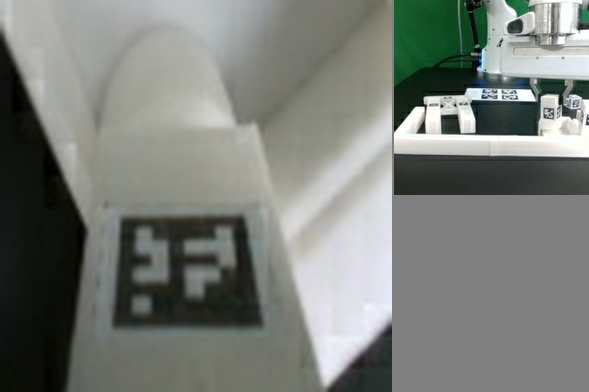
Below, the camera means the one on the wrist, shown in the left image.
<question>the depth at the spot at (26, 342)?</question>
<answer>About 16.7 centimetres.</answer>
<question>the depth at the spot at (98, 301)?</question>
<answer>About 7.8 centimetres.</answer>
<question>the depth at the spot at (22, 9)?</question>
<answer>About 12.3 centimetres.</answer>
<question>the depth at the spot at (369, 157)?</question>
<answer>About 14.0 centimetres.</answer>
